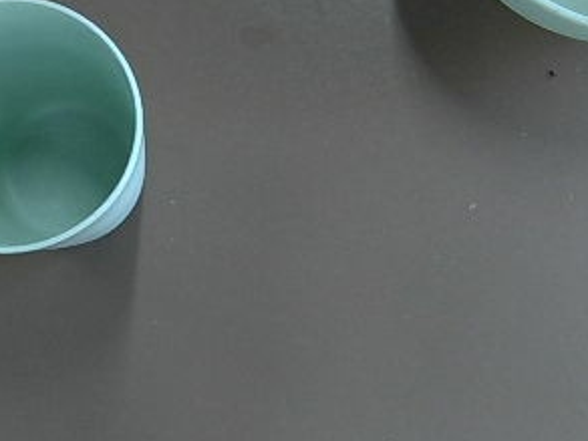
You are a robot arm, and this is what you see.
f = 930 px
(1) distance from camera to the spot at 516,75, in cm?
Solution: About 35.3 centimeters from the camera.
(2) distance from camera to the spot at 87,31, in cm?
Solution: About 26.9 centimeters from the camera.
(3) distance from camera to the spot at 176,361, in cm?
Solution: About 33.8 centimeters from the camera.
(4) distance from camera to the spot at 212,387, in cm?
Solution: About 33.7 centimeters from the camera.
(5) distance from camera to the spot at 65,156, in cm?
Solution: About 34.5 centimeters from the camera.
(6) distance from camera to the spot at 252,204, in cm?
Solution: About 34.6 centimeters from the camera.
